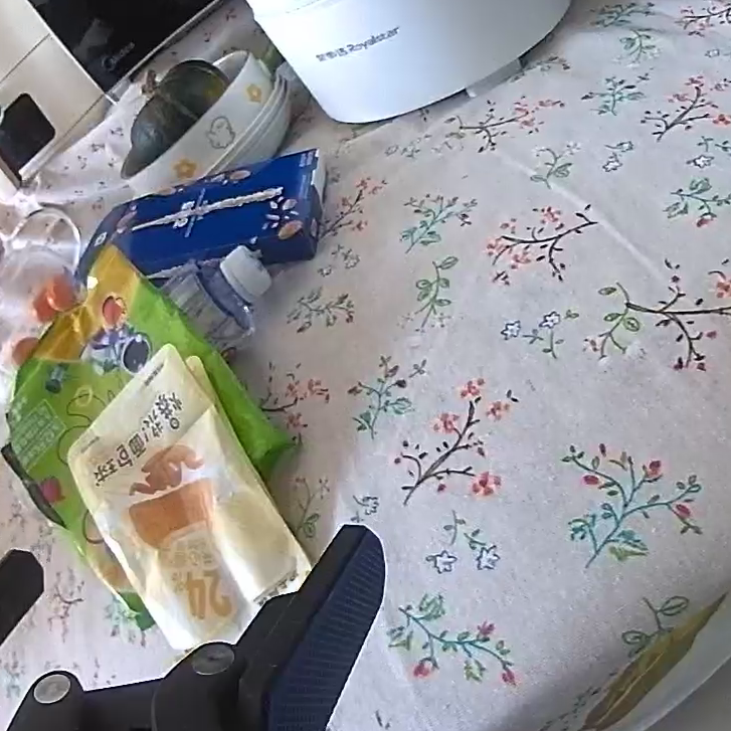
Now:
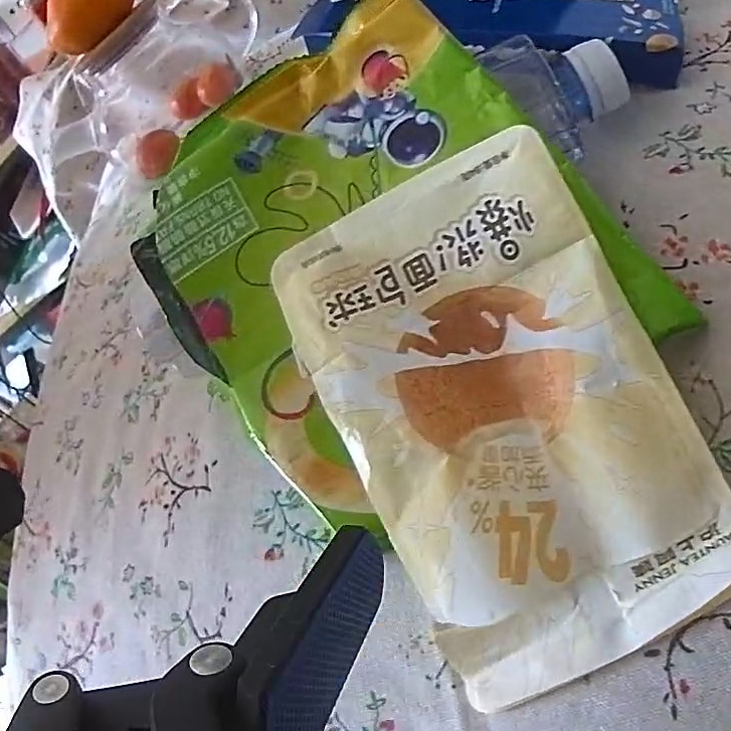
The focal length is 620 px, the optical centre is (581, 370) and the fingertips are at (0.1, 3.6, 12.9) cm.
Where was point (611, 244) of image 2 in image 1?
[234, 405]
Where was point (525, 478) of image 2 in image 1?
[201, 557]
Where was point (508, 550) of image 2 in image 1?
[193, 599]
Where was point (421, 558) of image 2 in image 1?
[158, 610]
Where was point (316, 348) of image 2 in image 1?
[92, 500]
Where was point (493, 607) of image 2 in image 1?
[192, 636]
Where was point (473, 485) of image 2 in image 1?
[171, 564]
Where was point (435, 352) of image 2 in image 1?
[148, 491]
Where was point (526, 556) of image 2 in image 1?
[203, 602]
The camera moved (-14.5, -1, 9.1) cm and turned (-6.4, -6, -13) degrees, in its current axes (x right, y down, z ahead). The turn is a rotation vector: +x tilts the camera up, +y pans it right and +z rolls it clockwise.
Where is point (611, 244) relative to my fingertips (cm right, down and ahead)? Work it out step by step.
In image 1: (234, 405)
Lens distortion: too large to triangulate
Depth by eye: about 18.7 cm
Right of the camera = (x - centre x) * depth / focal length = (611 - 581) * 18.7 / 620 = 0.9 cm
Down from the camera = (y - centre y) * depth / focal length = (244 - 370) * 18.7 / 620 = -3.8 cm
From the fingertips = (right, down, depth) - fingertips = (0.9, -3.8, 18.7) - (0.1, 3.6, 12.9) = (0.8, -7.4, 5.8) cm
Between the fingers? no
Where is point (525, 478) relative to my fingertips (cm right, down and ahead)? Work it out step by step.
In image 1: (201, 557)
Lens distortion: too large to triangulate
Depth by eye: about 16.7 cm
Right of the camera = (x - centre x) * depth / focal length = (525 - 581) * 16.7 / 620 = -1.5 cm
Down from the camera = (y - centre y) * depth / focal length = (478 - 370) * 16.7 / 620 = 2.9 cm
From the fingertips = (right, down, depth) - fingertips = (-1.5, 2.9, 16.7) - (0.1, 3.6, 12.9) = (-1.6, -0.7, 3.8) cm
Between the fingers? no
